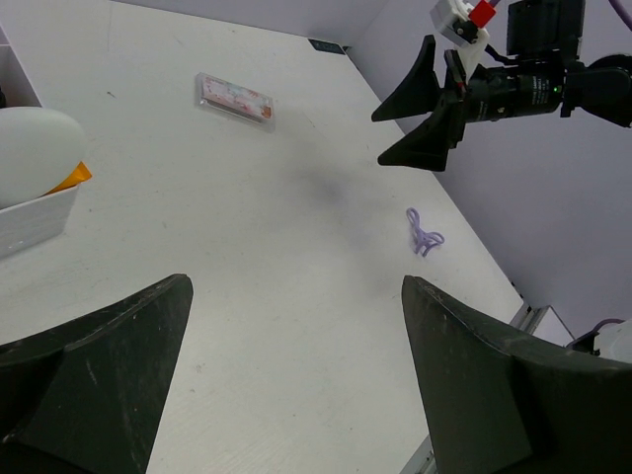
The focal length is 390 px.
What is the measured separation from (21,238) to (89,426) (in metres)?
0.279

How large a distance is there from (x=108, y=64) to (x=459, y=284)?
616mm

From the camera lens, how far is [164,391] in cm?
12.6

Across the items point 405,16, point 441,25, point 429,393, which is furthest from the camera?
point 405,16

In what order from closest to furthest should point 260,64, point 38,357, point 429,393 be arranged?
point 38,357 < point 429,393 < point 260,64

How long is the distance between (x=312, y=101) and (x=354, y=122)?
96mm

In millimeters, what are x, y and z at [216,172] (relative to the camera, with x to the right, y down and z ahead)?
(-114, -85, 481)

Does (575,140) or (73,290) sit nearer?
(73,290)

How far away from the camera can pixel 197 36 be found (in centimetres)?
59.7

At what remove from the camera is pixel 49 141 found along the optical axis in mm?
258

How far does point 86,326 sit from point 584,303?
91.6 cm

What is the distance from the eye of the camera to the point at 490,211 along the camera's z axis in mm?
838

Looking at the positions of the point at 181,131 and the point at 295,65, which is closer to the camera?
the point at 181,131

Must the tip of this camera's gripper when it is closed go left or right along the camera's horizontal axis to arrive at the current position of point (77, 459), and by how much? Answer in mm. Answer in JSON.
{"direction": "left", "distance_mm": 44}

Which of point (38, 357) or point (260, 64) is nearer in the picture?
point (38, 357)

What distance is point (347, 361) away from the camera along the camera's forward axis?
450 mm

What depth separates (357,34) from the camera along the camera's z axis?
911 millimetres

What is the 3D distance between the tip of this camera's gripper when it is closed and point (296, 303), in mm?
306

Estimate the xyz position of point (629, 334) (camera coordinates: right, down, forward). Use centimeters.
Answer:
(39.3, 11.5, 47.0)

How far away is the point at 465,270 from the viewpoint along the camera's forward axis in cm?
70.4

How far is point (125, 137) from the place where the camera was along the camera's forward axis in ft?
1.409

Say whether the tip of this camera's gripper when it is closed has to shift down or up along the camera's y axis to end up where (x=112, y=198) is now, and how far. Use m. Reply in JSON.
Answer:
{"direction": "up", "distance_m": 0.058}

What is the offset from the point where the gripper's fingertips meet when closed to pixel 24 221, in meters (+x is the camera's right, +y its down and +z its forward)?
(-0.203, -0.031, 0.131)

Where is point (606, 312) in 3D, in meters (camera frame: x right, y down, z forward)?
(0.584, 0.140, 0.750)

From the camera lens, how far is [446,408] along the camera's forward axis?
10.2 cm

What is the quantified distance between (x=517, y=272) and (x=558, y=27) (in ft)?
1.836

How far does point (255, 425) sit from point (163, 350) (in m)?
0.265
